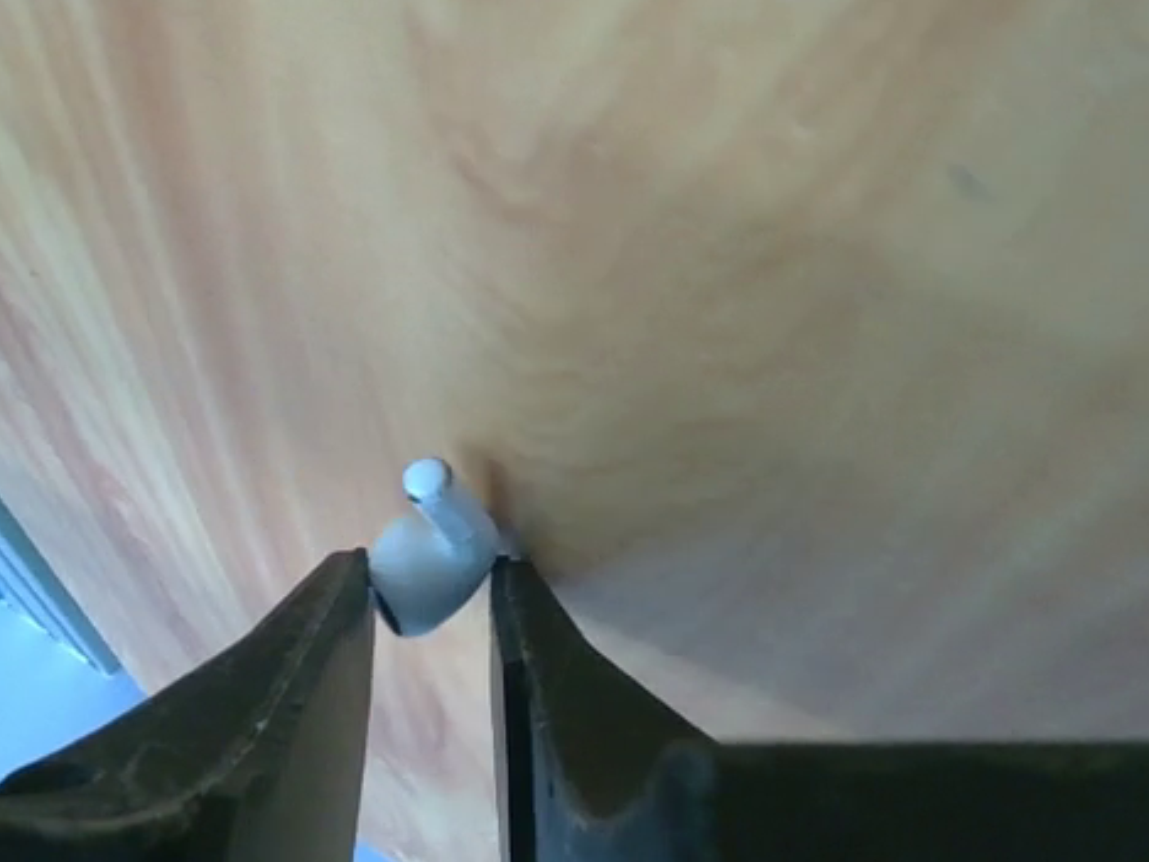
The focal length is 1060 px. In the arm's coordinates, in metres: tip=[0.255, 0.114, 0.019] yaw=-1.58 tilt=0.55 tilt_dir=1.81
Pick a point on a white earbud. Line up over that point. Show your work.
White earbud: pixel (428, 553)
Spot straight below the gripper: (428, 580)
Error right in the image ≈ 0.001 m
Error up in the image ≈ 0.011 m
Image right, in the arm's axes = (cos(yaw), sin(yaw)) = (cos(-1.58), sin(-1.58)) = (-0.009, -1.000)
Image up, in the arm's axes = (-sin(yaw), cos(yaw)) = (1.000, -0.009)
Move = error right × image right + error up × image up = 0.001 × (-0.009, -1.000) + 0.011 × (1.000, -0.009) = (0.011, -0.001) m
Target = tip + move = (0.255, 0.114) + (0.011, -0.001) = (0.266, 0.113) m
Distance to move = √(0.011² + (-0.001)²) = 0.011 m
Lined up to begin with (within 0.02 m)? 0.011 < 0.02, so yes
